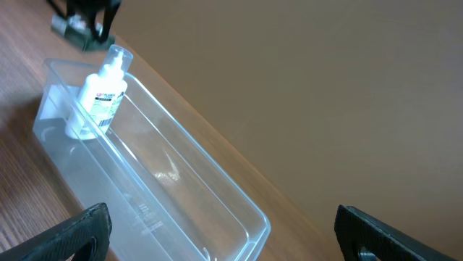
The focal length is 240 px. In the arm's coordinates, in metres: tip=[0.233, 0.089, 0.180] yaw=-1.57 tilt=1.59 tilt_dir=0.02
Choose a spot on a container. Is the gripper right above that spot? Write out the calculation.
Container: pixel (187, 217)
Where the gripper would land: below the picture
Error right in the picture ≈ 0.060 m
Error up in the picture ≈ 0.196 m
Picture right, in the arm's axes = (cos(yaw), sin(yaw)) = (cos(-1.57), sin(-1.57)) = (0.001, -1.000)
Picture up, in the arm's axes = (-sin(yaw), cos(yaw)) = (1.000, 0.001)
Move = error right × picture right + error up × picture up = 0.060 × (0.001, -1.000) + 0.196 × (1.000, 0.001) = (0.196, -0.060) m
Goal = tip + move = (0.233, 0.089) + (0.196, -0.060) = (0.429, 0.029) m
Distance to move = √(0.196² + (-0.060)²) = 0.205 m
Lined up (within 0.02 m)? 0.205 ≥ 0.02, so no
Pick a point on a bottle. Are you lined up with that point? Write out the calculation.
Bottle: pixel (102, 93)
Where the gripper would land: below the picture
Error right in the picture ≈ -0.131 m
Error up in the picture ≈ 0.223 m
Picture right, in the arm's axes = (cos(yaw), sin(yaw)) = (cos(-1.57), sin(-1.57)) = (0.001, -1.000)
Picture up, in the arm's axes = (-sin(yaw), cos(yaw)) = (1.000, 0.001)
Move = error right × picture right + error up × picture up = -0.131 × (0.001, -1.000) + 0.223 × (1.000, 0.001) = (0.223, 0.131) m
Goal = tip + move = (0.233, 0.089) + (0.223, 0.131) = (0.456, 0.220) m
Distance to move = √(0.223² + 0.131²) = 0.259 m
Lined up (within 0.02 m)? 0.259 ≥ 0.02, so no
